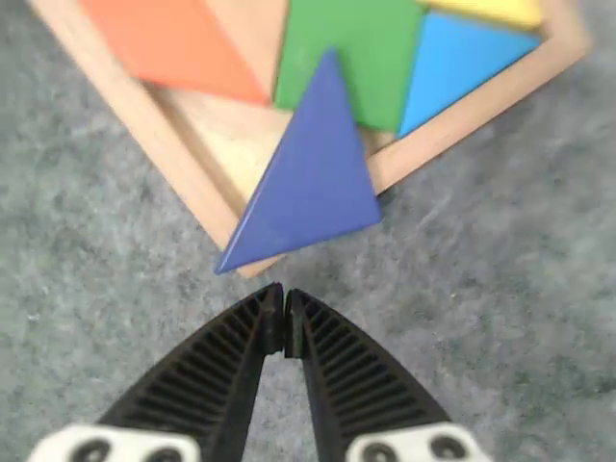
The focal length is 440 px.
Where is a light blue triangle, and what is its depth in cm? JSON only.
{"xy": [462, 58], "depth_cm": 12.3}
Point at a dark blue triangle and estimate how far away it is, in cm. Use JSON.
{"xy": [308, 184], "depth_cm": 11.9}
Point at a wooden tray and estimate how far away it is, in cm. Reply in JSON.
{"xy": [136, 107], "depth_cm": 11.9}
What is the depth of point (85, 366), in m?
0.140
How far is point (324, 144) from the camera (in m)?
0.118
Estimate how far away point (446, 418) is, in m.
0.081
